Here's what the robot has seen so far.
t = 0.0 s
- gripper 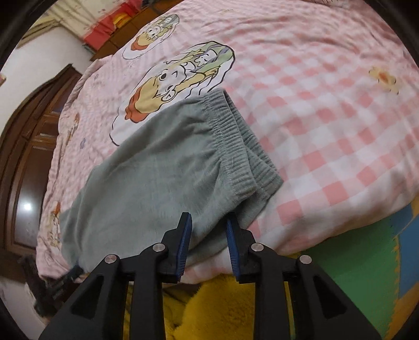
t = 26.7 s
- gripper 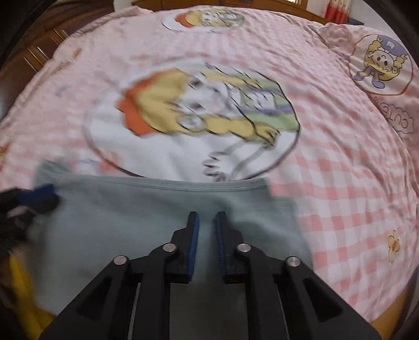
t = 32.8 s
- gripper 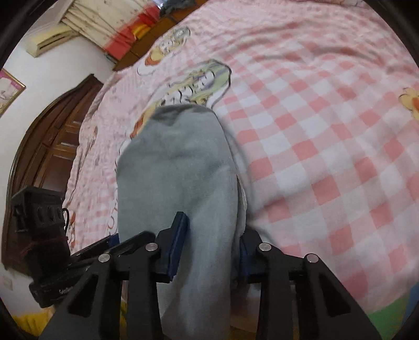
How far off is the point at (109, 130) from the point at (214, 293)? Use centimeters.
71.4
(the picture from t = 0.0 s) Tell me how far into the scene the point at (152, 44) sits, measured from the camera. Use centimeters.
50.3
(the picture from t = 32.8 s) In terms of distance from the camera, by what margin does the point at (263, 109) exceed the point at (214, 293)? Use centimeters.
6.2
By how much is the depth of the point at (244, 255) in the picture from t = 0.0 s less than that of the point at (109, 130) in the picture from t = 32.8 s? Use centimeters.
50.2
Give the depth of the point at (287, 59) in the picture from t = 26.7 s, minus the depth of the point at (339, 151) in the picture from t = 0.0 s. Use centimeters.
19.5
